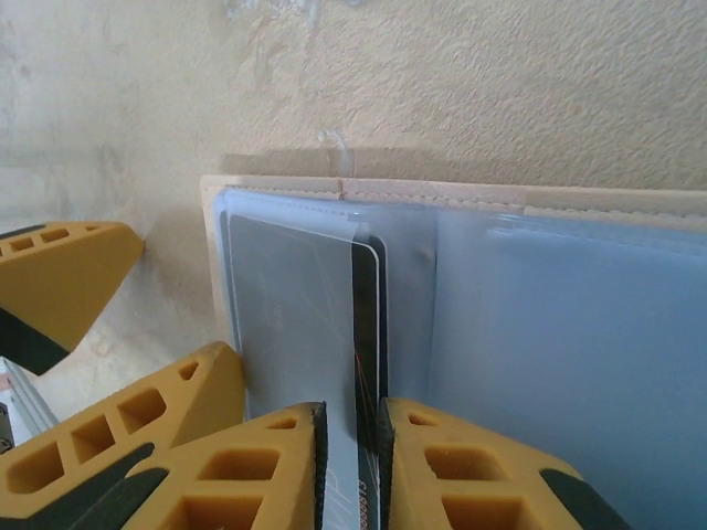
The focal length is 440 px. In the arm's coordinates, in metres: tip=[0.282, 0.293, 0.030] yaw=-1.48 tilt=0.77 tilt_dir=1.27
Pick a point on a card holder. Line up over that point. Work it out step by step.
Card holder: at (556, 331)
Going straight down, the gripper lands at: (373, 407)
Error right in the image ≈ 0.035 m
Error up in the image ≈ 0.025 m
Image right, in the arm's axes = (cos(yaw), sin(yaw)) = (cos(-1.48), sin(-1.48)) = (0.091, -0.996)
Image up, in the arm's axes = (-sin(yaw), cos(yaw)) = (0.996, 0.091)
Move = error right · image right + error up · image up = 0.035 · (0.091, -0.996) + 0.025 · (0.996, 0.091) = (0.028, -0.033) m
Goal = tip + move = (0.282, 0.293) + (0.028, -0.033) = (0.310, 0.260) m
Distance to move = √(0.028² + (-0.033)²) = 0.043 m
Lined up before moving (within 0.02 m)? 0.043 ≥ 0.02, so no
